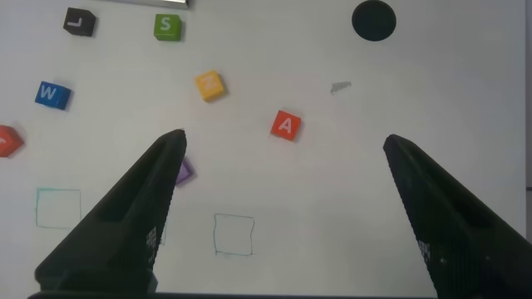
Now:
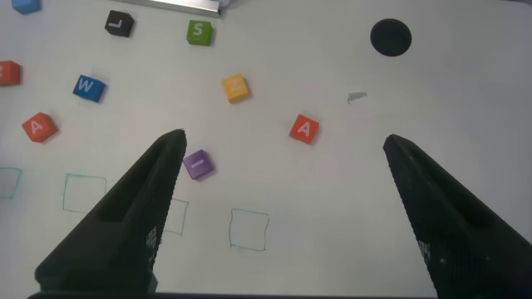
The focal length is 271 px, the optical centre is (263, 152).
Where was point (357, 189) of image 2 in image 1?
[345, 185]
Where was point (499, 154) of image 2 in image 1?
[490, 139]
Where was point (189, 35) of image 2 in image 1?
[157, 30]
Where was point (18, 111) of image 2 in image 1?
out of view
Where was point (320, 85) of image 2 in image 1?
[300, 77]
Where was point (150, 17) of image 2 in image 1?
[112, 13]
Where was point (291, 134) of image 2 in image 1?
[272, 132]
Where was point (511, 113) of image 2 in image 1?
[503, 95]
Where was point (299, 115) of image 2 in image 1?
[280, 111]
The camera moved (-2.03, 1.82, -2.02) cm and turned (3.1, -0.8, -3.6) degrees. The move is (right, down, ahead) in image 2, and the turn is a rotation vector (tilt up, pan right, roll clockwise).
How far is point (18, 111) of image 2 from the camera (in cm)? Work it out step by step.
In image 1: out of view, so can't triangulate
Depth by eye ≈ 38.3 cm
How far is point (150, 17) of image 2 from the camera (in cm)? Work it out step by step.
In image 1: (112, 13)
Lens distortion: small
With the camera's turn undone = (112, 13) rotated by (-3.1, 0.8, 3.6) degrees = (129, 23)
Parallax in x = 129 − 150 = -21 px
Pixels from centre = 129 − 263 = -134 px
Depth = (focal length × move right − pixels from centre × move ahead) ÷ parallax = (271 × (-2.03) − (-134) × (-2.02)) ÷ (-21) = (-550.13 − 270.68) ÷ (-21) = -820.81 ÷ (-21) = 39.1 cm
